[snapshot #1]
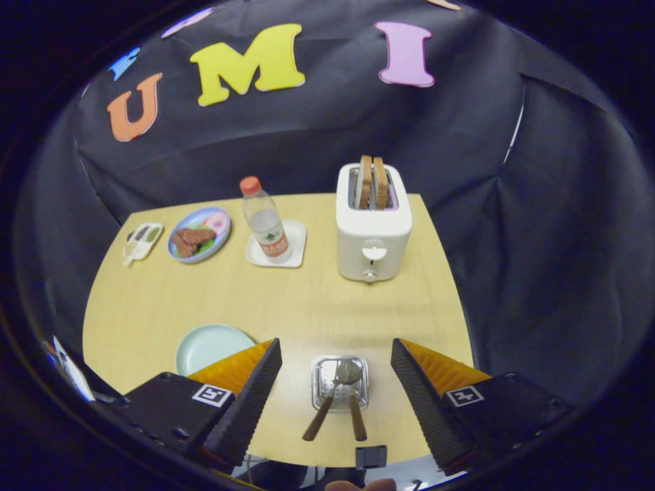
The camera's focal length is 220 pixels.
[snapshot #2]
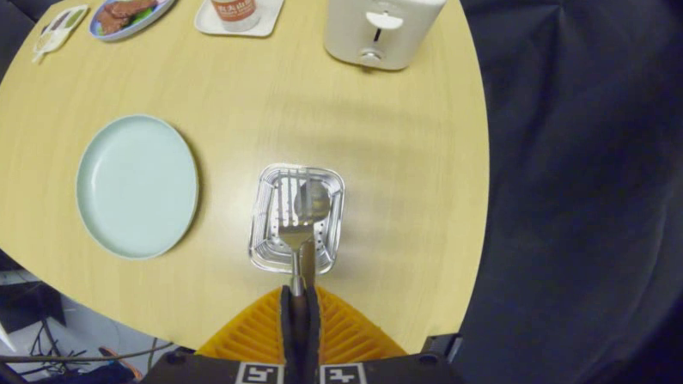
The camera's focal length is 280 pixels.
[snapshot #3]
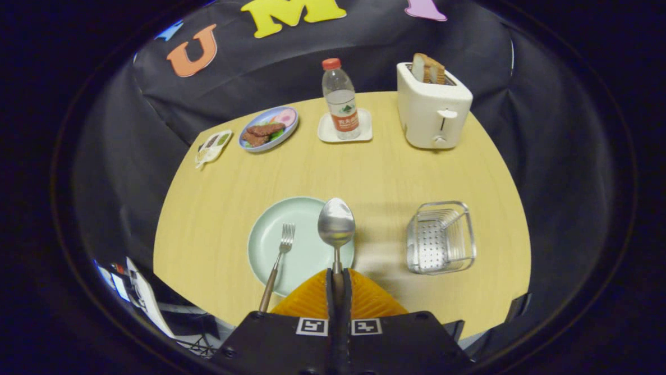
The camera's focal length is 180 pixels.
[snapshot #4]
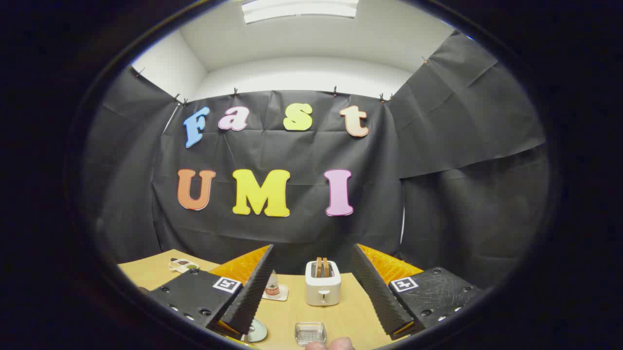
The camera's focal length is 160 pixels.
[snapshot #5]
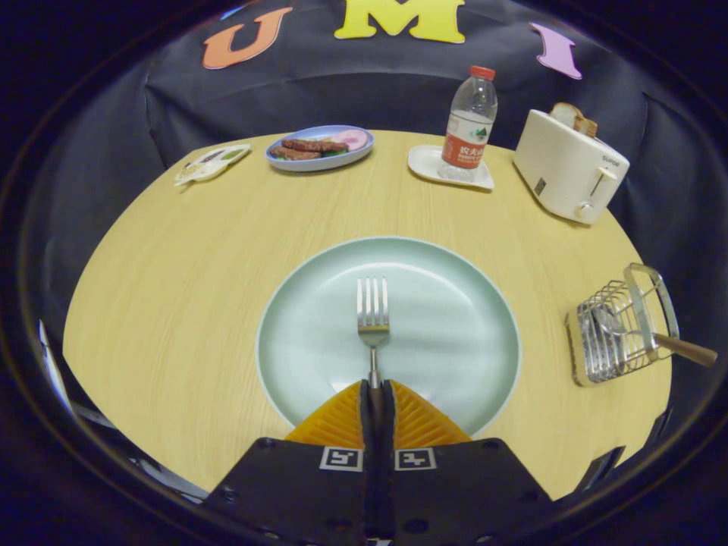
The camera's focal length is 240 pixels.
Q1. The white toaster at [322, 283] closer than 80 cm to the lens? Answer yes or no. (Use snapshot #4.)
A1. yes

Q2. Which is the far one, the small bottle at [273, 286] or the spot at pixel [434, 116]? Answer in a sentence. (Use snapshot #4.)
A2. Of the two, the small bottle at [273, 286] and the spot at pixel [434, 116], the farther is the spot at pixel [434, 116].

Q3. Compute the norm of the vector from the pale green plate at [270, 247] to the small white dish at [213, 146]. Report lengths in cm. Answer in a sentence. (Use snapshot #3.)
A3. The straight-line distance between the pale green plate at [270, 247] and the small white dish at [213, 146] is 50.1 cm.

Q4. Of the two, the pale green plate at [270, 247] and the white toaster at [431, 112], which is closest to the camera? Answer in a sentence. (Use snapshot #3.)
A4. Looking at the pale green plate at [270, 247] and the white toaster at [431, 112], what sits nearer the lens is the white toaster.

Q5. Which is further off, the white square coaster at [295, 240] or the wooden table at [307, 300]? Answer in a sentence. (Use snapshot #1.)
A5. Ranking the white square coaster at [295, 240] and the wooden table at [307, 300] by depth, the farther comes out as the white square coaster.

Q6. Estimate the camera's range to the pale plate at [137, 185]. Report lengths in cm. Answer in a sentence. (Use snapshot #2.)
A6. The pale plate at [137, 185] has a depth from the camera of 29.8 cm.

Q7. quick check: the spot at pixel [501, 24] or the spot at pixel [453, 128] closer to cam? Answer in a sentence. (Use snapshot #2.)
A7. Of the spot at pixel [453, 128] and the spot at pixel [501, 24], the one nearer the lens is the spot at pixel [453, 128].

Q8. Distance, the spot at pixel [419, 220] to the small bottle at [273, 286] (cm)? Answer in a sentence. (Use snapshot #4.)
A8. Measured point to point, the spot at pixel [419, 220] and the small bottle at [273, 286] are 75.0 cm apart.

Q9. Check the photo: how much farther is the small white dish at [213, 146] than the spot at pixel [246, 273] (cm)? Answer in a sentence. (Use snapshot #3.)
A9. Relative to the spot at pixel [246, 273], the small white dish at [213, 146] is further back by 24.1 cm.

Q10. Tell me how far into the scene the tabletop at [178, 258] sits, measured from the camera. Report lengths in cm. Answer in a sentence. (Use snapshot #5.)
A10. The distance between the lens and the tabletop at [178, 258] is 25.9 cm.

